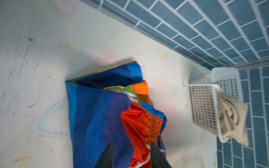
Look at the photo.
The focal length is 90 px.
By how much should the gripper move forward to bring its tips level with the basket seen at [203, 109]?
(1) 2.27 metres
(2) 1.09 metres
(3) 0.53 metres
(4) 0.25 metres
(4) 0.25 metres
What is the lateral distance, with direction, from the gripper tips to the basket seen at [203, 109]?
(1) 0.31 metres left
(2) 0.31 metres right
(2) 0.31 metres right
